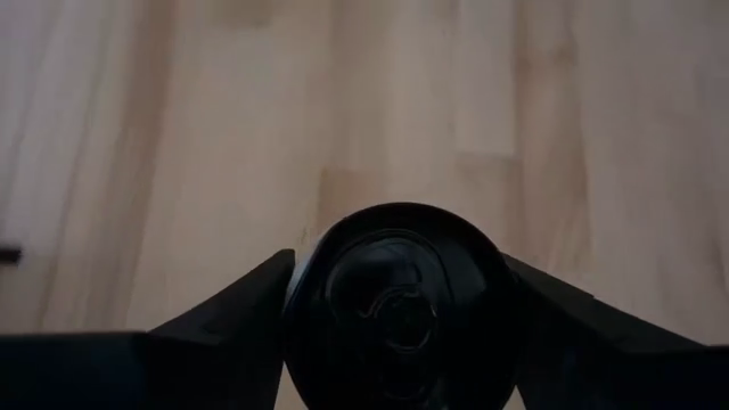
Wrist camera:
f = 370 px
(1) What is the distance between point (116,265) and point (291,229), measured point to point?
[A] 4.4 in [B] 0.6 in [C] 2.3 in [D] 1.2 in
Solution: [A] 4.4 in
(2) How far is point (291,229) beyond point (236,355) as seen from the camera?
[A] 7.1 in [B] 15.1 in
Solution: [A] 7.1 in
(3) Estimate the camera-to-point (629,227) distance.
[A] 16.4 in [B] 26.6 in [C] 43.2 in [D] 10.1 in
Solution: [D] 10.1 in
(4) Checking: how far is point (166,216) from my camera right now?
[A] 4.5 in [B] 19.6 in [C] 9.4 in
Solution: [C] 9.4 in
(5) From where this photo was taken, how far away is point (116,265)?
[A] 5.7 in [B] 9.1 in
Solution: [B] 9.1 in
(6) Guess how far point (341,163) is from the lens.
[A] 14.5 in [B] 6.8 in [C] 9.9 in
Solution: [C] 9.9 in
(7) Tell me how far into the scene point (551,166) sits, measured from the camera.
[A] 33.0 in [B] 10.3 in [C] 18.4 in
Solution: [B] 10.3 in
